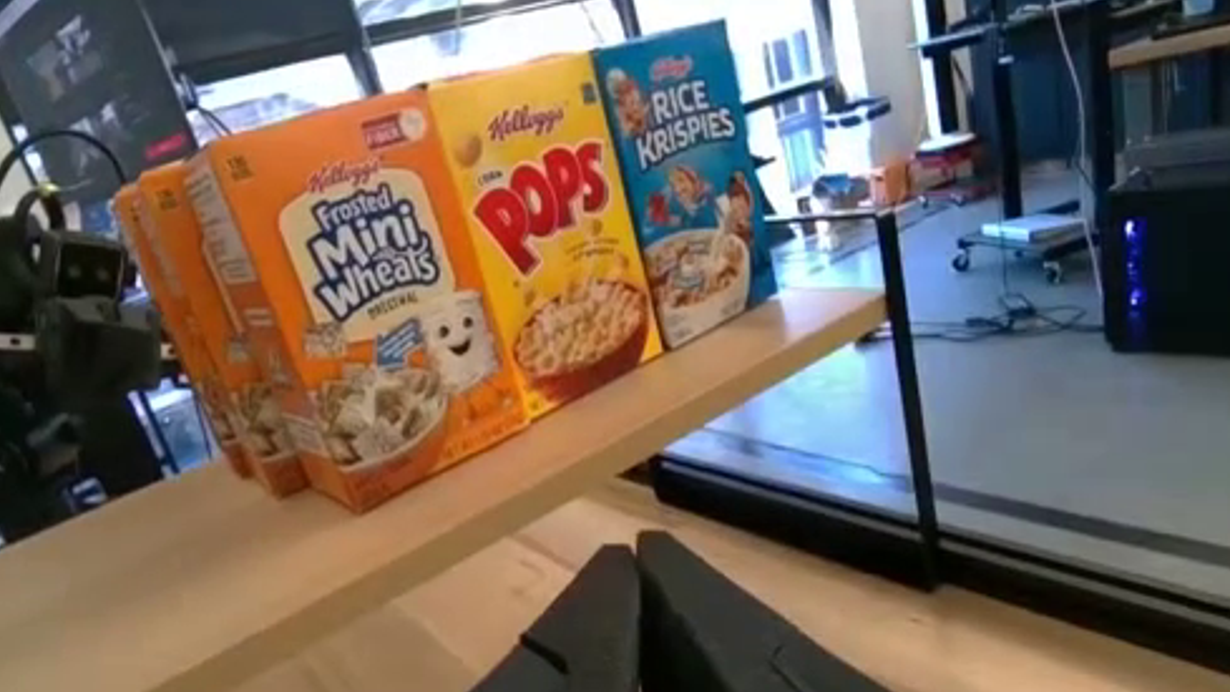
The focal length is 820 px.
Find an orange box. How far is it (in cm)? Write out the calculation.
Position in the image: (323, 192)
Opposite edges: (298, 119), (414, 480)
Size in pixels = √((414 − 298)² + (480 − 119)²) = 379 px
True size ≈ 12.0 cm
Distance = focal length × true size ÷ size in pixels = 820 × 12.0 ÷ 379 = 26.0 cm
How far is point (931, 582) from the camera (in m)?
0.38
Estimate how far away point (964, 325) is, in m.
3.32
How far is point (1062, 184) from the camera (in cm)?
413.8
